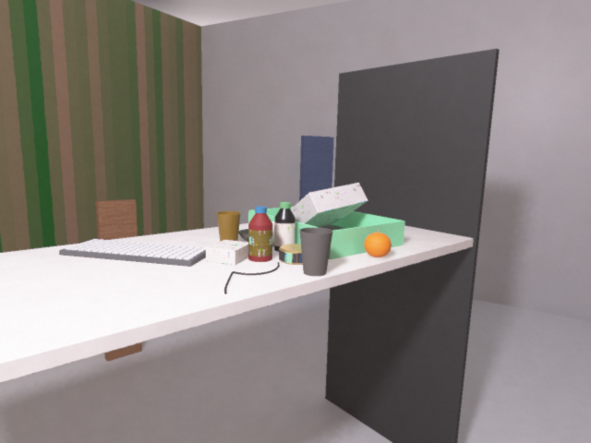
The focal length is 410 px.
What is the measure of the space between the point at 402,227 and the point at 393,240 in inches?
1.96

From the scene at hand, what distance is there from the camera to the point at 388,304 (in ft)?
5.475

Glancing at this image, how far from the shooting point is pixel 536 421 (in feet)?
6.183

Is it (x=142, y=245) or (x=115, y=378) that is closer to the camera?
(x=142, y=245)

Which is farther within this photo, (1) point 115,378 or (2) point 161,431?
(1) point 115,378

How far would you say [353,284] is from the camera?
5.916 feet

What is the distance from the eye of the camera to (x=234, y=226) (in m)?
1.148

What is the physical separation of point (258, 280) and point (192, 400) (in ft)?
4.517

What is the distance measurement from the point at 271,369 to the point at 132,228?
1093mm

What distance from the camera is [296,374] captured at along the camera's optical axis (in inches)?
87.57

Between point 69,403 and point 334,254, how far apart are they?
1630mm

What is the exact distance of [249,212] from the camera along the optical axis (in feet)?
4.441

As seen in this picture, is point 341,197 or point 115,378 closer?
point 341,197

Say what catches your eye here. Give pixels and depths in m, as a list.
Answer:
- can (291,254): 0.999 m
- cup (315,250): 0.901 m
- keyboard (137,252): 1.018 m

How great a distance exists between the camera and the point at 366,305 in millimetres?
1758

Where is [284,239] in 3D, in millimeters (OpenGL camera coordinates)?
(-29, -49, -1119)

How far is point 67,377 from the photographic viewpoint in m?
2.132

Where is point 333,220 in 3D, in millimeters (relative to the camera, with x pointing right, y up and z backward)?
(125, 5, -1345)
